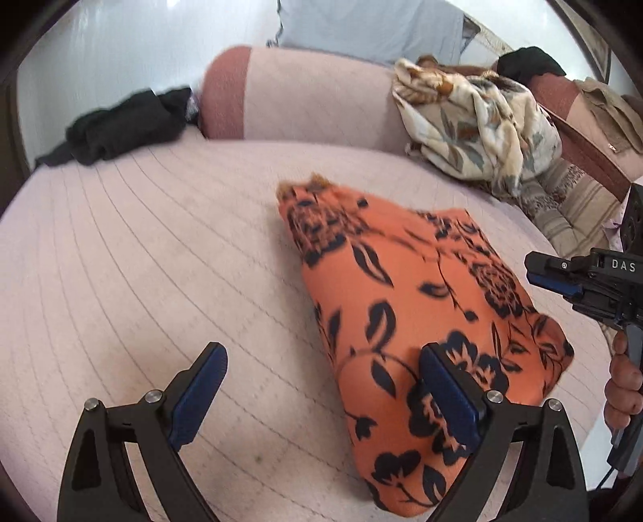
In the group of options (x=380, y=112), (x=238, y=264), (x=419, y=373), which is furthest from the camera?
(x=380, y=112)

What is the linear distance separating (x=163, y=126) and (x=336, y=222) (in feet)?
1.285

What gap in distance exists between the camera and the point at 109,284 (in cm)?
16.5

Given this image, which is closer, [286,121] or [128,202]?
[128,202]

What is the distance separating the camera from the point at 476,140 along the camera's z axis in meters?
0.395

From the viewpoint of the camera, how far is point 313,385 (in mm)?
158

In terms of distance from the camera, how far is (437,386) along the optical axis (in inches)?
3.50

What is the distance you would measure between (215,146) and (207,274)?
31.0 centimetres

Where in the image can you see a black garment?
(121, 129)

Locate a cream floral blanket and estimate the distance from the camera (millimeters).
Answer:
[474,125], 379 millimeters

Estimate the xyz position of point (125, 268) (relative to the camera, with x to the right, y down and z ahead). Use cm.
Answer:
(-18.5, -0.7, 18.0)

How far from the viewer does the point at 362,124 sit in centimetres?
46.7

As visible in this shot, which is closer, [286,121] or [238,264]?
[238,264]

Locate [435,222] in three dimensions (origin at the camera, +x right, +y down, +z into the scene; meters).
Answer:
(0.129, -0.061, 0.252)

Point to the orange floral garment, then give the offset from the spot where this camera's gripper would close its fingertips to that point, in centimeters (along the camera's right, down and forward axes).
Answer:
[406,305], offset (4.8, -1.8, 0.1)

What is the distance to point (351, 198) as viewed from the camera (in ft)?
0.772

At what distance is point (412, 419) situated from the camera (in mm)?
95

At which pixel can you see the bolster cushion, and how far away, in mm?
(306, 96), 405 mm

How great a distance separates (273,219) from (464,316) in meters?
0.208

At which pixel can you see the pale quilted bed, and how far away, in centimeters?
(141, 261), 19.0 centimeters

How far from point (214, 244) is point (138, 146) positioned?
1.025 feet

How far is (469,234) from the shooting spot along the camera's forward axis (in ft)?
0.813
